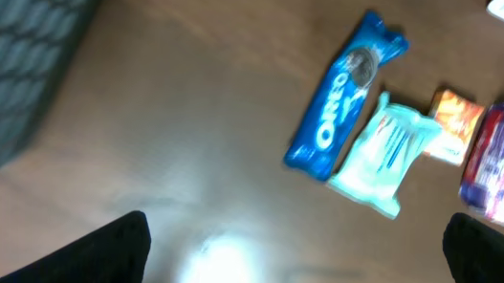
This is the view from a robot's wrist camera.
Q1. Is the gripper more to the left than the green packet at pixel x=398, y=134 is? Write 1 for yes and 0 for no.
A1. 1

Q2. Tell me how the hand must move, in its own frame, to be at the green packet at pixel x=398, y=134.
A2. 11.2 cm right, 8.9 cm down, 22.5 cm forward

